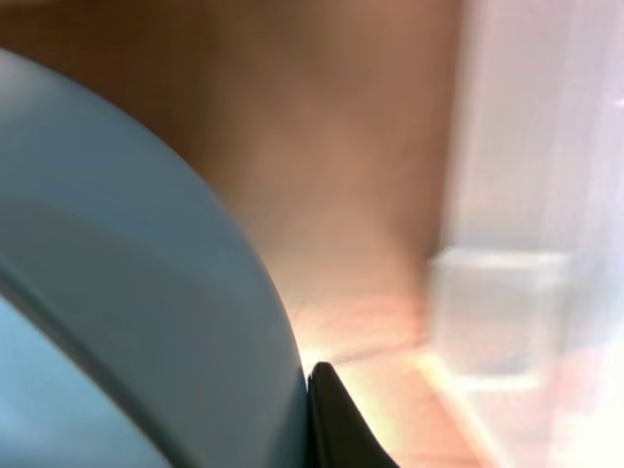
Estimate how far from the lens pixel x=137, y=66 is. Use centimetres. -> It's 19.5 centimetres away.
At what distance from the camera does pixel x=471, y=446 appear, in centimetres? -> It's about 25.8 centimetres away.
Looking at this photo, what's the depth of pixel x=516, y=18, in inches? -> 8.7 inches from the camera.
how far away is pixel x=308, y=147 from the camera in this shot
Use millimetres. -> Maybe 215 millimetres.
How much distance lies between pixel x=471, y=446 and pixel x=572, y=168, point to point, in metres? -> Best guess: 0.173 metres.
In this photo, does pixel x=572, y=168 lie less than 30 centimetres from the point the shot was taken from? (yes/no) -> yes
